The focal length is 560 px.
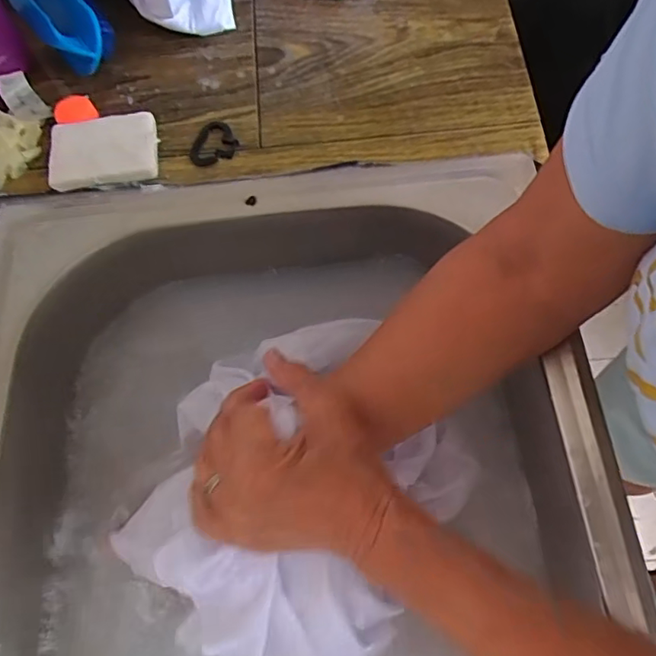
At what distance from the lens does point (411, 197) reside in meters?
0.415

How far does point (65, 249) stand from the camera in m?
0.412

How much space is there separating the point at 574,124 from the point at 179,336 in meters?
0.334

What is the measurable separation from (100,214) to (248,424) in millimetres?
217

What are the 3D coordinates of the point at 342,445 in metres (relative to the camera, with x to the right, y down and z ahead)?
(0.008, 0.062, 0.295)

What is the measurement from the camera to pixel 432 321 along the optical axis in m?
0.334

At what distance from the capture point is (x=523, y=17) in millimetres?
942

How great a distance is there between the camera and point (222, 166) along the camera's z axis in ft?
1.412

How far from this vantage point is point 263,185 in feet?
1.378

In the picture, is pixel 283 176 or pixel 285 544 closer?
pixel 285 544

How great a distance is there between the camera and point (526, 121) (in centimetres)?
43.7

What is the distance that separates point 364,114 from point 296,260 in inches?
5.10

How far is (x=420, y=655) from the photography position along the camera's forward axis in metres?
0.357

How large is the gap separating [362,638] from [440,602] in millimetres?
96

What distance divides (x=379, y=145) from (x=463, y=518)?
0.929ft

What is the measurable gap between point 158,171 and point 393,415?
0.256 meters

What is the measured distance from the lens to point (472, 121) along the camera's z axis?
1.441 ft

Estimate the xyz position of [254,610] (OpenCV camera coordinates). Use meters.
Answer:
(-0.044, 0.169, 0.337)

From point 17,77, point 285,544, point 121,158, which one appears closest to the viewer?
point 285,544

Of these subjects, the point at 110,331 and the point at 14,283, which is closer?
the point at 14,283

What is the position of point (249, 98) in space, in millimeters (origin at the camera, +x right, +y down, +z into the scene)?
(-64, -186, 456)

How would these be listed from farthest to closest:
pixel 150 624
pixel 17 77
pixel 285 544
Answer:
pixel 17 77 → pixel 150 624 → pixel 285 544

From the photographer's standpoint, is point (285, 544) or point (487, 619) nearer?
point (487, 619)
